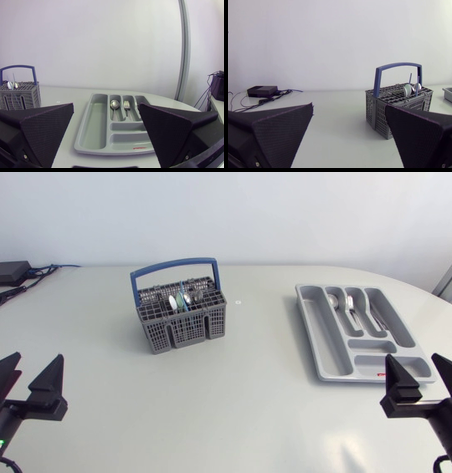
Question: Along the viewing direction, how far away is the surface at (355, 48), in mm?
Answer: 749

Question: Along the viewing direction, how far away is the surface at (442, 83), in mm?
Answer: 750

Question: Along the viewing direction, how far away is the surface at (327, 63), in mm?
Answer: 790

